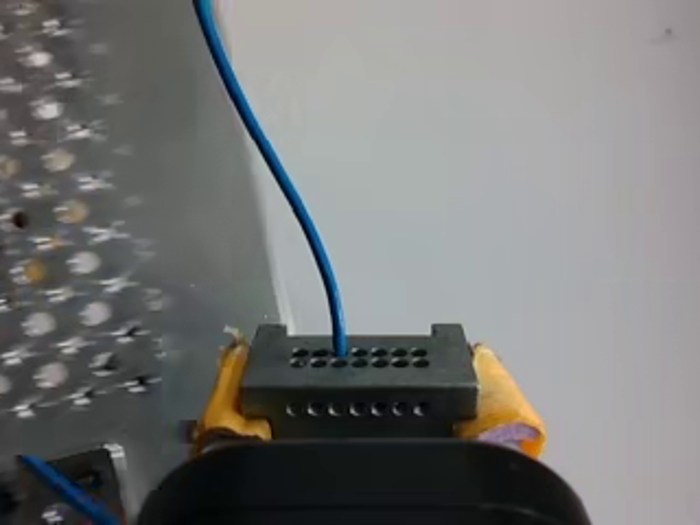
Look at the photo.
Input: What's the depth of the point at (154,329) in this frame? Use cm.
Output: Around 25.9 centimetres.
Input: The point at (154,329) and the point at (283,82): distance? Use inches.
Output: Around 4.8 inches.
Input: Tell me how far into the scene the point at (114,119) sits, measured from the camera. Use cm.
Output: Around 25.8 centimetres.
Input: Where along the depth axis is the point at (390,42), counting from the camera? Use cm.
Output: Around 31.4 centimetres.
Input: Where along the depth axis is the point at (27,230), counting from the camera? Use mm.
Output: Around 247 millimetres.
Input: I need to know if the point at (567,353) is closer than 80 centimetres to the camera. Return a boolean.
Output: True
